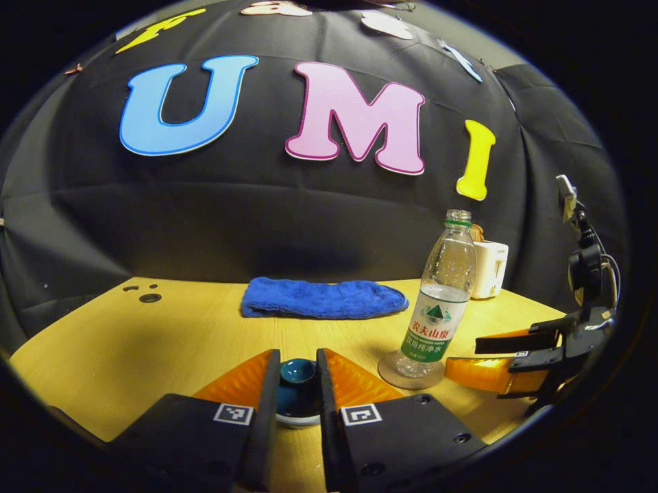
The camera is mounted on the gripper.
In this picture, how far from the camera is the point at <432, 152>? Around 0.461m.
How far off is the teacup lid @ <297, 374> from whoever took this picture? Around 0.112m.
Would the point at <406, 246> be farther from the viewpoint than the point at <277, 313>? Yep.
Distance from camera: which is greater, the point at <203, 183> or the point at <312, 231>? The point at <312, 231>.
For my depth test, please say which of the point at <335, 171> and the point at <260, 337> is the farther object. The point at <335, 171>.
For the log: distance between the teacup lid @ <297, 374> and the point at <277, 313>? Around 0.267m.
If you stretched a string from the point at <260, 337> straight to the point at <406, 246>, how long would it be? Around 0.429m.
